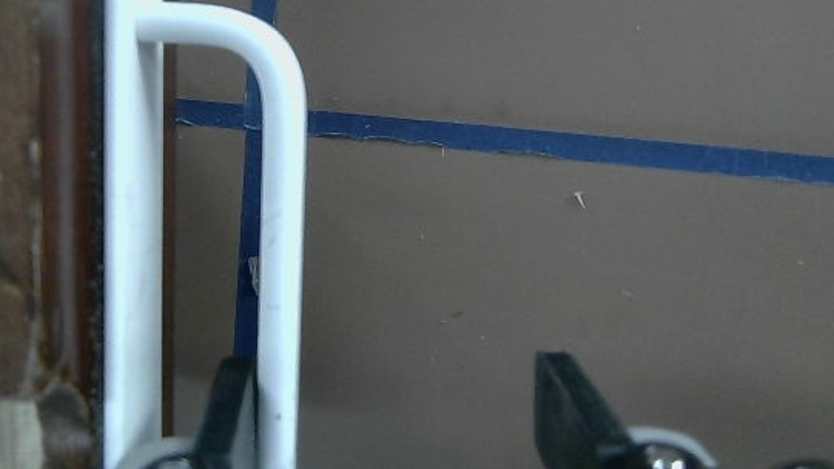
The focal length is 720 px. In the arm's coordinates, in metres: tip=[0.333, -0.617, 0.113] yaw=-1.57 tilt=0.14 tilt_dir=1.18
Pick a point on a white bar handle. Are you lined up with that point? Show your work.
White bar handle: at (141, 22)
Where the gripper would land: (416, 265)
Offset right in the picture ≈ -0.042 m
Offset up in the picture ≈ 0.080 m
Picture right, in the arm's axes = (cos(yaw), sin(yaw)) = (cos(-1.57), sin(-1.57)) = (0.001, -1.000)
Picture up, in the arm's axes = (-sin(yaw), cos(yaw)) = (1.000, 0.001)
Move = offset right × picture right + offset up × picture up = -0.042 × (0.001, -1.000) + 0.080 × (1.000, 0.001) = (0.080, 0.042) m
New position = tip + move = (0.333, -0.617) + (0.080, 0.042) = (0.413, -0.575) m
Distance to move = √(0.080² + 0.042²) = 0.090 m
Lined up (within 0.02 m)? 0.090 ≥ 0.02, so no
